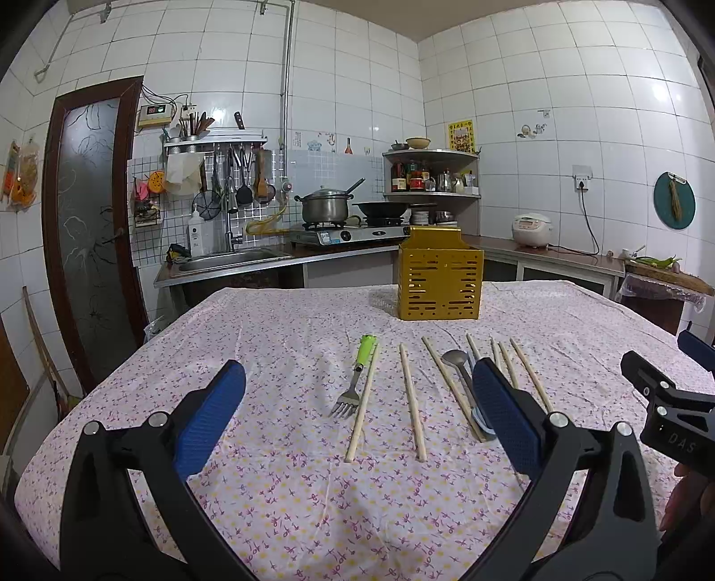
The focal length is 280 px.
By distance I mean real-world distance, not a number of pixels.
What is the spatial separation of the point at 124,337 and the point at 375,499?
159.1 cm

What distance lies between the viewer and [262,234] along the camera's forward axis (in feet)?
5.08

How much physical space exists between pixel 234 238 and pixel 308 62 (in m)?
1.35

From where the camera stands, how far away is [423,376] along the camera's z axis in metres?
0.32

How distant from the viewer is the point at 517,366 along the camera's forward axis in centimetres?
31.8

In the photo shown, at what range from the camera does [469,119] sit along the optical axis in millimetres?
1818

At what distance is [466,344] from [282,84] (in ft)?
6.04

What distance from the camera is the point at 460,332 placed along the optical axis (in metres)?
0.44

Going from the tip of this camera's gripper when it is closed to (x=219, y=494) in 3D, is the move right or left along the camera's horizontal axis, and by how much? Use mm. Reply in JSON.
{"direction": "left", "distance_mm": 105}

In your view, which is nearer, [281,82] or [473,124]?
[281,82]

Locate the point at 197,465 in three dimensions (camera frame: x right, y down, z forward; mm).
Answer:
(-49, 56, 61)

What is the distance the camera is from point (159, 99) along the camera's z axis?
0.99m

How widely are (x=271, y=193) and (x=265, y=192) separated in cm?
6.8

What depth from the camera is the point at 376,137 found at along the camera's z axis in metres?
1.93

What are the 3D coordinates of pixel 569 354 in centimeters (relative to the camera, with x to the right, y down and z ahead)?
(33.0, 10.8, 32.3)

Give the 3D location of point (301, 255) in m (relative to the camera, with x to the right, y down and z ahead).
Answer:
(-0.241, -0.128, 1.185)

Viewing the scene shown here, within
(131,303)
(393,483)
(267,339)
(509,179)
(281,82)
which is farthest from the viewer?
(509,179)

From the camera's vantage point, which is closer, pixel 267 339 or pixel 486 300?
pixel 267 339

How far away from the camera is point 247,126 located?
1.37 metres

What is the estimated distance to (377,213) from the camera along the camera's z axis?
5.303ft

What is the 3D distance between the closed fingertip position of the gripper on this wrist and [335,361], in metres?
0.24

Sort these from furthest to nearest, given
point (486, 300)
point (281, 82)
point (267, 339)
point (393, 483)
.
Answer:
point (281, 82), point (486, 300), point (267, 339), point (393, 483)

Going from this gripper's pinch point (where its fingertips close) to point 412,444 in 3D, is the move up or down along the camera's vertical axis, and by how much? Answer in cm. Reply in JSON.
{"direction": "down", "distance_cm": 10.9}

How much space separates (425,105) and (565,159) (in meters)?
1.39

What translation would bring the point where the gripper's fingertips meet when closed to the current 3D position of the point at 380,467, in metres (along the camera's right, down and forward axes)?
(0.020, 0.115, 0.060)

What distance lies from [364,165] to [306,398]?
1.93m
